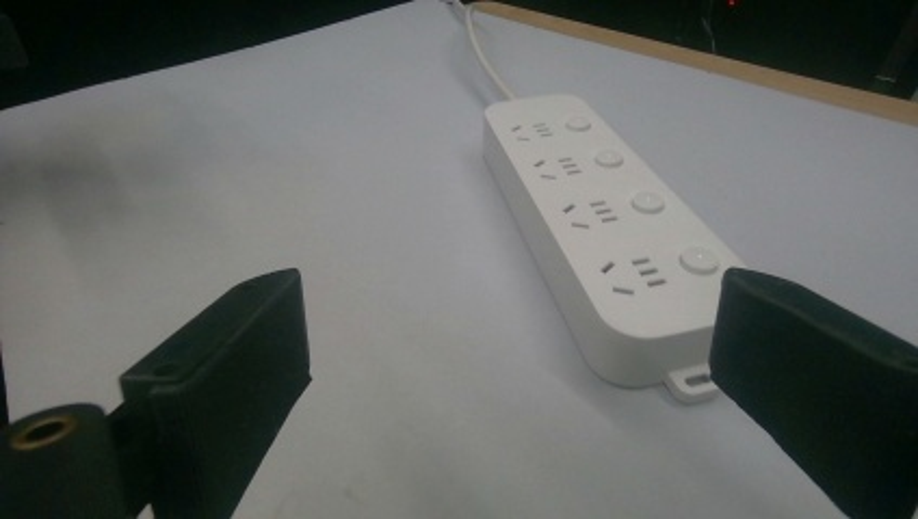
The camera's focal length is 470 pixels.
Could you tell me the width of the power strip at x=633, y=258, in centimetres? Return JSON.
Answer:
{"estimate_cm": 7.1}
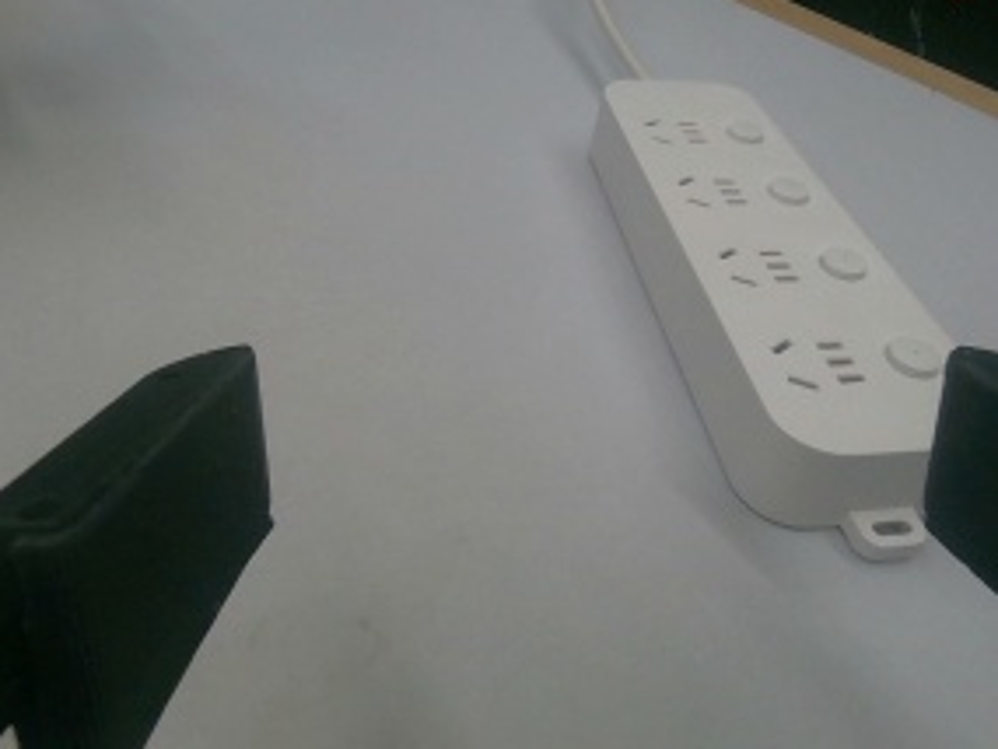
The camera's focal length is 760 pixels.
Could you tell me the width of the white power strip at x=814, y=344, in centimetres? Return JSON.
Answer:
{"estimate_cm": 7.3}
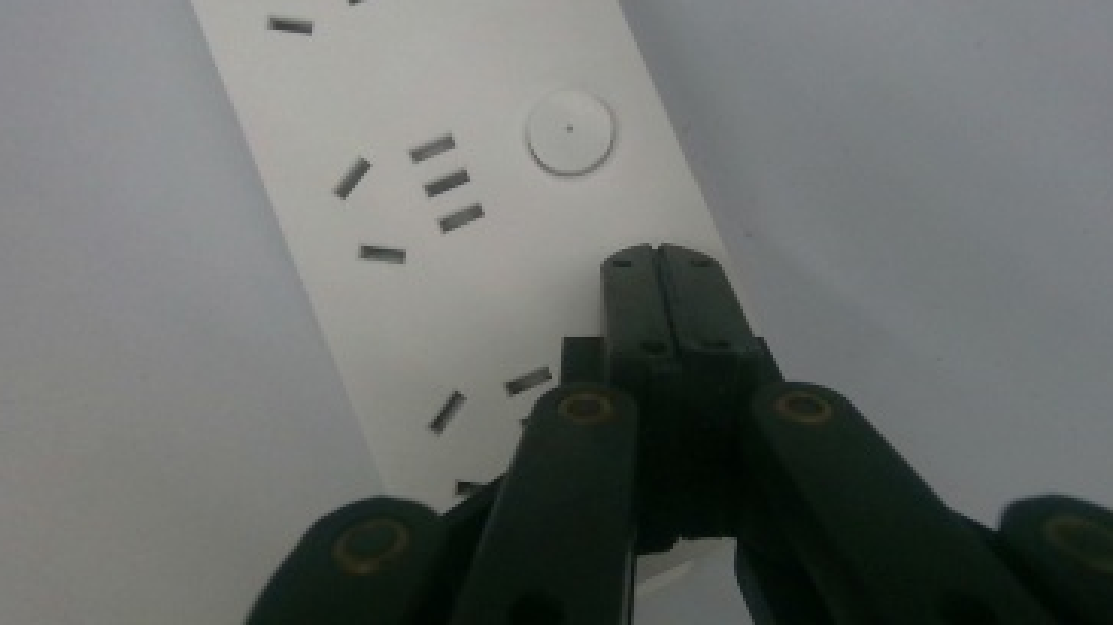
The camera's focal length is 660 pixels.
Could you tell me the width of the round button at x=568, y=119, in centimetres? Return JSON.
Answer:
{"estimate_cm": 1.3}
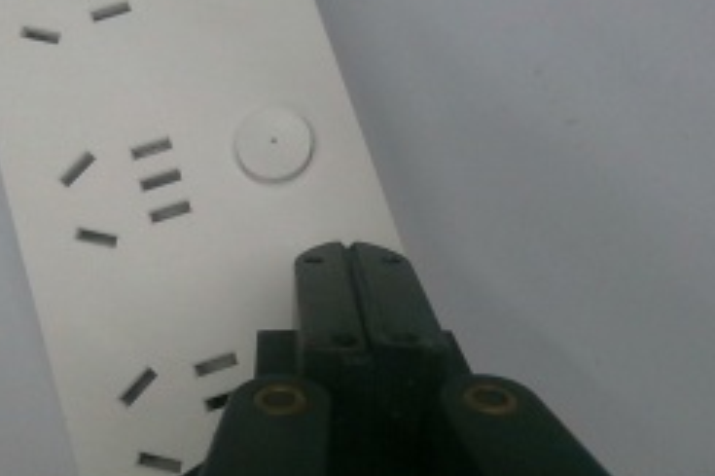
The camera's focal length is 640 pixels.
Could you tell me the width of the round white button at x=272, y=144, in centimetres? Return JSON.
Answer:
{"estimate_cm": 1.4}
